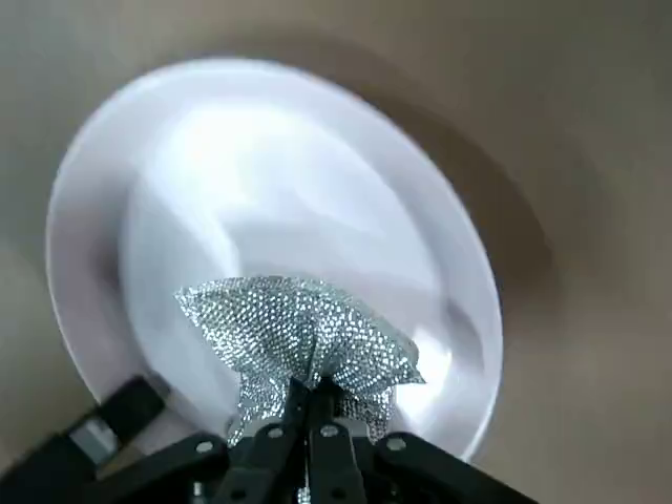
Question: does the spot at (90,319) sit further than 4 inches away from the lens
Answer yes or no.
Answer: Yes.

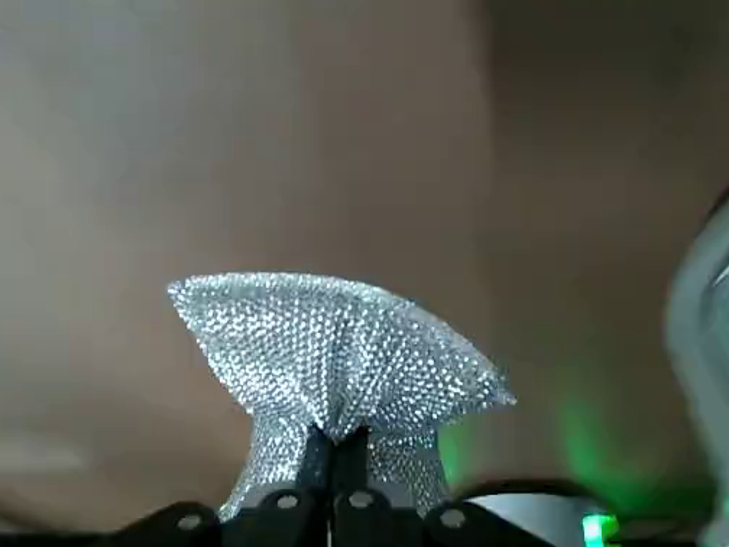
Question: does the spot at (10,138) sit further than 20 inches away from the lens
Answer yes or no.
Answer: No.

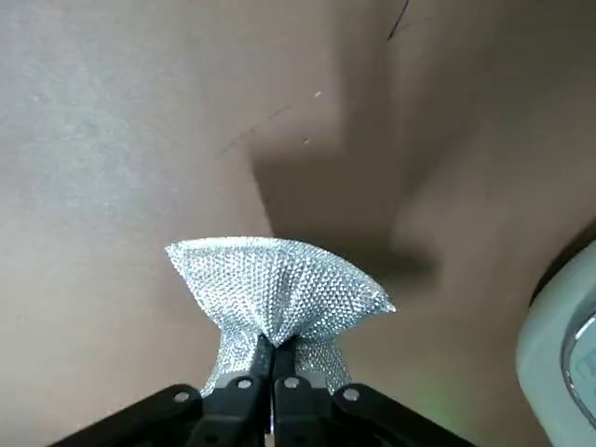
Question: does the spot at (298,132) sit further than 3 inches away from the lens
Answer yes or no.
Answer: Yes.

